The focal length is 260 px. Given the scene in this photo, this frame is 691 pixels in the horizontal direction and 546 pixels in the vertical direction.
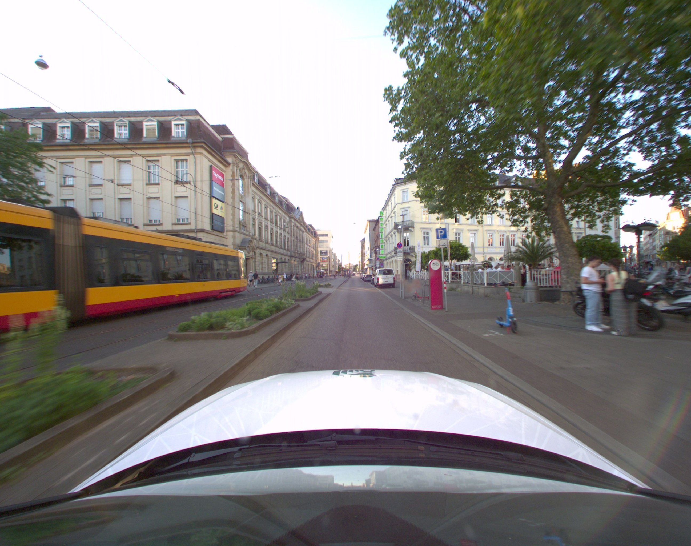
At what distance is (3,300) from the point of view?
5.83m

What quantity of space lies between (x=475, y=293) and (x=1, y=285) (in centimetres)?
1808

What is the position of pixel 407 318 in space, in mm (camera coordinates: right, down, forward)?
(1902, 1547, 8590)

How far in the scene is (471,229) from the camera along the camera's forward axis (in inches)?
1670

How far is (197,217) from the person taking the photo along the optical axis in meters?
30.4

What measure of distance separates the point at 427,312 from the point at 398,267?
32.4 metres

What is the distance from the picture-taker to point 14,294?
6024 millimetres

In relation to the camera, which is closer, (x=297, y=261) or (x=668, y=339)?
(x=668, y=339)

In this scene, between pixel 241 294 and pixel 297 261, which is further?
pixel 297 261

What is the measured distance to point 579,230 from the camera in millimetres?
48887

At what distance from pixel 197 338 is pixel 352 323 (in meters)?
4.07

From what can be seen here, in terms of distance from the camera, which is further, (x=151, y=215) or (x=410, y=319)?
(x=151, y=215)

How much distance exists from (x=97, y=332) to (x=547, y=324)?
11848 millimetres

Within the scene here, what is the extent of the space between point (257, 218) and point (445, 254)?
35549 millimetres

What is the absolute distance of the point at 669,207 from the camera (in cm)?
1416

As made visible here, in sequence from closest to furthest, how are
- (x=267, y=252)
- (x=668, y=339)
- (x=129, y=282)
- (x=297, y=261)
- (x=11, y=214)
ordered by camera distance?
1. (x=668, y=339)
2. (x=11, y=214)
3. (x=129, y=282)
4. (x=267, y=252)
5. (x=297, y=261)

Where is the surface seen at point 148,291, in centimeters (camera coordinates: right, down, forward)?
(-778, 76, 998)

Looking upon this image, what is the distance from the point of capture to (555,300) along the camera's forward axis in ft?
36.0

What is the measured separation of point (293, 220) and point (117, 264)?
63346mm

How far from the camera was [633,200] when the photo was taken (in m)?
13.8

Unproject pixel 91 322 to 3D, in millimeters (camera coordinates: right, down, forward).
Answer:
(-8143, 1598, 8145)

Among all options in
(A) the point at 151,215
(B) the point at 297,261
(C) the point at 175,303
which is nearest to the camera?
(C) the point at 175,303

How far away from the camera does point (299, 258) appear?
76.5 metres
